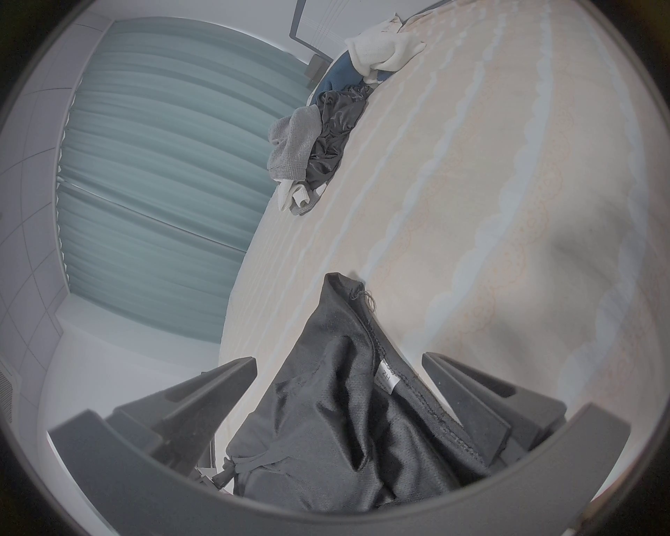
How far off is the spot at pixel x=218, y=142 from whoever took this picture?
Maybe 107.2 centimeters.
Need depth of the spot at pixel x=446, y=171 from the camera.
11.9 centimeters, roughly.
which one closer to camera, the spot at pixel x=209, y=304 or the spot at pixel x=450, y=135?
Closer: the spot at pixel x=450, y=135
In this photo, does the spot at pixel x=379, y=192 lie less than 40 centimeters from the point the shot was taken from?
Yes.
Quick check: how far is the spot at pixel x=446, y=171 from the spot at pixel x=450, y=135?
~4.4 centimeters
